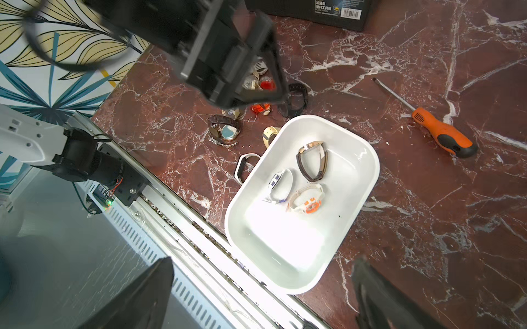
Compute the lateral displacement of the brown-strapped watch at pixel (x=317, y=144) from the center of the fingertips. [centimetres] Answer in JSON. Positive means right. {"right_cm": 10.4}
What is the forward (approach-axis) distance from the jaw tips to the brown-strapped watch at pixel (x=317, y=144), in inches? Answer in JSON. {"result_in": 9.9}
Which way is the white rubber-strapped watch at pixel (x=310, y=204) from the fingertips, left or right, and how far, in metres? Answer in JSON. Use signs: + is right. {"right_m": 0.084}
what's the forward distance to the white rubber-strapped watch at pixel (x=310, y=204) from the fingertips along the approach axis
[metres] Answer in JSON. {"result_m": 0.184}
